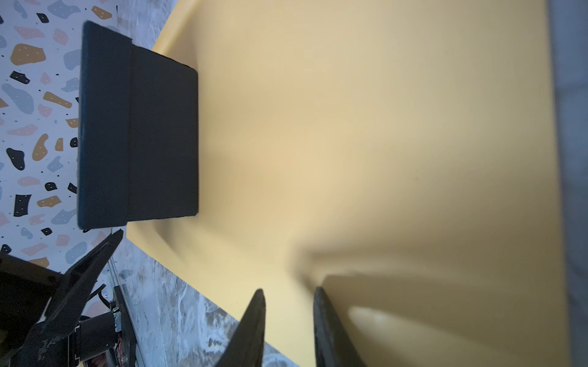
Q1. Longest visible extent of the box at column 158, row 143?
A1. 0.12 m

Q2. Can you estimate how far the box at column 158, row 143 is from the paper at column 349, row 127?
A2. 0.15 m

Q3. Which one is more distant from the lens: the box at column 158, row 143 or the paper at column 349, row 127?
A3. the box

